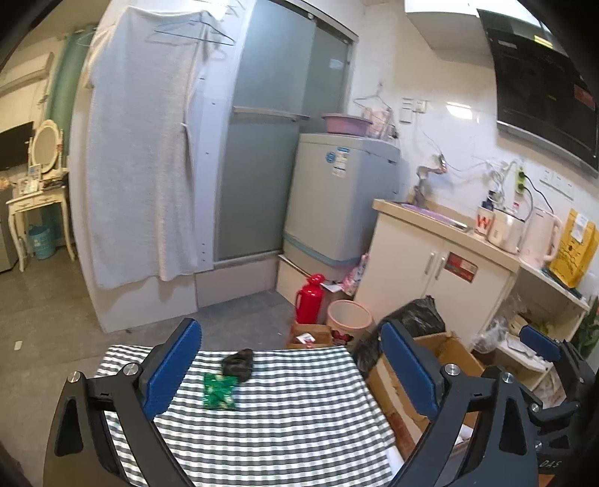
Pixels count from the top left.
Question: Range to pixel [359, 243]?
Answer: 119.4 cm

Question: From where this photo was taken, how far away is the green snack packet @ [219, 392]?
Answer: 35.3 cm

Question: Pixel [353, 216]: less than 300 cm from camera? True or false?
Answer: true

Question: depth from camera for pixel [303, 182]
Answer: 124.9 cm

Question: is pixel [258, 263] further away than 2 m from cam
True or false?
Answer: false

